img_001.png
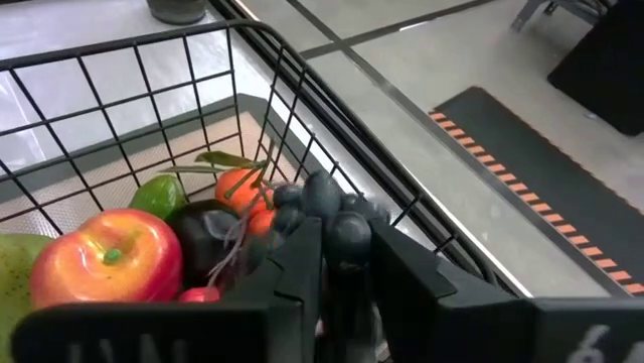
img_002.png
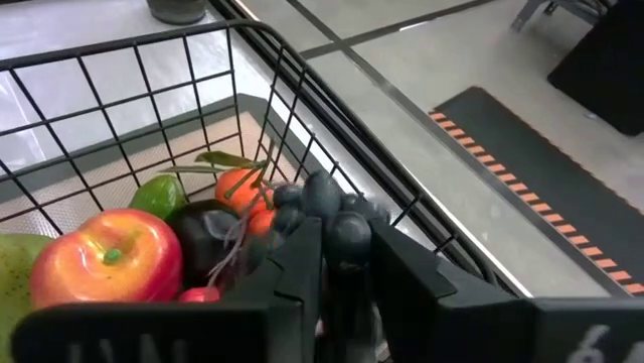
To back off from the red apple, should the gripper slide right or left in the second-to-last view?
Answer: Right.
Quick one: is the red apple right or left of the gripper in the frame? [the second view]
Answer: Left.
